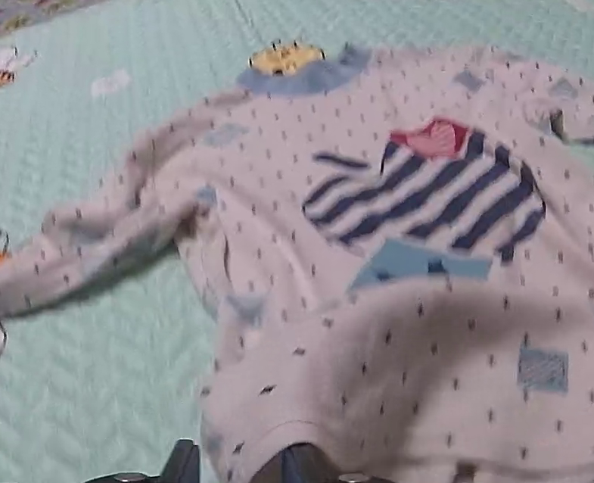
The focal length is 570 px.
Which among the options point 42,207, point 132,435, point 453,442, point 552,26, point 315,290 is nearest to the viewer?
point 453,442

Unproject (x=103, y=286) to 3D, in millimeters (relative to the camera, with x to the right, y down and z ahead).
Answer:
(-123, 27, 346)

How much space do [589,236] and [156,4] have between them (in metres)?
0.62

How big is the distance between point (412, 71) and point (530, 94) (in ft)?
0.34

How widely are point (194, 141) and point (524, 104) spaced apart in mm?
270

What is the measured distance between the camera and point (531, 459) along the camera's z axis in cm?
22.7

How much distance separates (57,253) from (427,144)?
270mm

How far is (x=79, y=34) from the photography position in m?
0.68

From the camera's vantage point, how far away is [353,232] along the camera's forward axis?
34.7cm

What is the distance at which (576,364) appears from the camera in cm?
24.8

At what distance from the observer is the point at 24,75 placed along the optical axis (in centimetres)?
61.5

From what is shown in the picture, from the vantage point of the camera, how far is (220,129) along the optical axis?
0.45m

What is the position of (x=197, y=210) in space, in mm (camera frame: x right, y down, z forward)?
(-64, -21, 365)

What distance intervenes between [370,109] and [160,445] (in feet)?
0.99

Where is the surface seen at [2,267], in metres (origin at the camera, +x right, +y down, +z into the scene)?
(-0.192, 0.013, 0.336)

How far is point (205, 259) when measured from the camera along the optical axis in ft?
1.13

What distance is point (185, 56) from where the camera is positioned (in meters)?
0.58

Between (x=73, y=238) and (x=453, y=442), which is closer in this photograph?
(x=453, y=442)

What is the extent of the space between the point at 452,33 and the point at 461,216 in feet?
0.98

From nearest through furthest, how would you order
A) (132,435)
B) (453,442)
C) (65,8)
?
(453,442) → (132,435) → (65,8)

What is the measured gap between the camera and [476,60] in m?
0.50

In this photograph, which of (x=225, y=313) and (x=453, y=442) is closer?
(x=453, y=442)

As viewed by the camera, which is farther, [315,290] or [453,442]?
[315,290]
